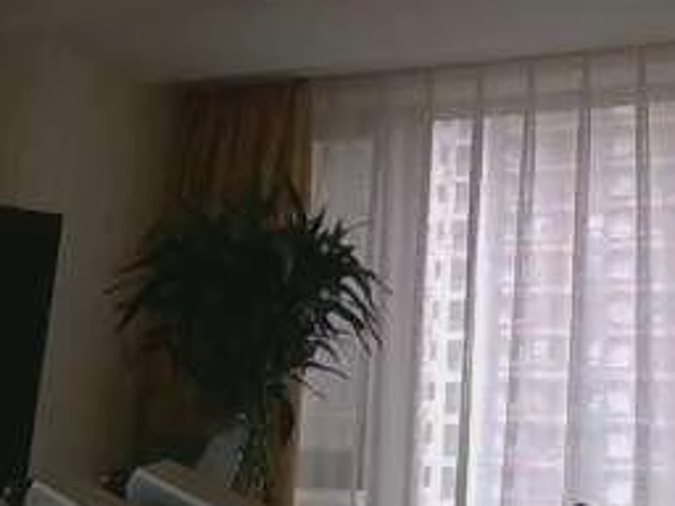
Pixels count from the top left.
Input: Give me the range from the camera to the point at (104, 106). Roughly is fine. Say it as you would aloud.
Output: Three hundred fifty-one centimetres.
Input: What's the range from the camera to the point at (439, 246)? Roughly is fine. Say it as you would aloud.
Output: Three hundred forty-four centimetres.
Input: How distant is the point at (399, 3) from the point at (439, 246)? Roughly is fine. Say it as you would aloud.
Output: Eighty-nine centimetres.
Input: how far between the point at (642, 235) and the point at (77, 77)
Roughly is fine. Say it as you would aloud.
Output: One hundred eighty-six centimetres.
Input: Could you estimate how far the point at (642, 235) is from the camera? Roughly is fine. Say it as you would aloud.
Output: Three hundred twelve centimetres.
